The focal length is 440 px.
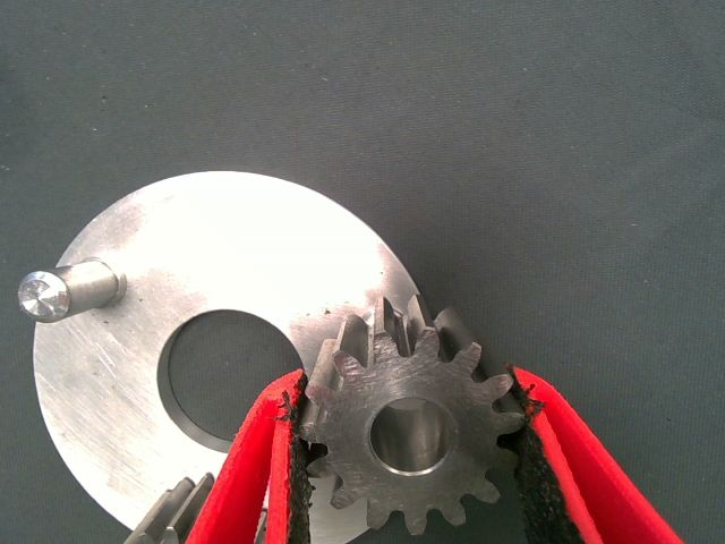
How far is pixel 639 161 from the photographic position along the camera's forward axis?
12.9 cm

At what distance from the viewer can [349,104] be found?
131mm

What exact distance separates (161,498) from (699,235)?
0.612ft

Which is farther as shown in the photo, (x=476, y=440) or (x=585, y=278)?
(x=585, y=278)

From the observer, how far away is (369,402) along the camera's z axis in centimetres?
7.7

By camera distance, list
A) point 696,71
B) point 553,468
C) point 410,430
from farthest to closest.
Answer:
point 696,71, point 410,430, point 553,468

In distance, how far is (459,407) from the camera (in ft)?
0.254

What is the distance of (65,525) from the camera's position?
0.512 feet

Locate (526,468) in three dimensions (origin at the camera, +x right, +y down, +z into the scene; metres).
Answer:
(0.029, 0.034, 0.077)

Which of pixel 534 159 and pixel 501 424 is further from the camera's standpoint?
pixel 534 159

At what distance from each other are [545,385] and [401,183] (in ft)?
0.250

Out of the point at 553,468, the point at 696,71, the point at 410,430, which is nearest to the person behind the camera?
the point at 553,468

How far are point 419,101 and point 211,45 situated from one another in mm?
65

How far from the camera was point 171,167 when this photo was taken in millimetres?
136

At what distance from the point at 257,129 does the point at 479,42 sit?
0.232 ft

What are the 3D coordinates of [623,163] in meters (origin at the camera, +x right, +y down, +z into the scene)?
(0.077, -0.035, 0.130)

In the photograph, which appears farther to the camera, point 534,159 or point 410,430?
point 534,159

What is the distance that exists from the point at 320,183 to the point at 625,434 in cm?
13.0

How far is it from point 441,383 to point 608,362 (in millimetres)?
92

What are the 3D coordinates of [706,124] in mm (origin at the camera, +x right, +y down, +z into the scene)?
(100, -46, 127)

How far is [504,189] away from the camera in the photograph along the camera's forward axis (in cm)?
13.3

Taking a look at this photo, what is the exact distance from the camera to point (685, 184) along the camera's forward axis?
0.130 meters

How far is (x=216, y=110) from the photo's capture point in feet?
0.435
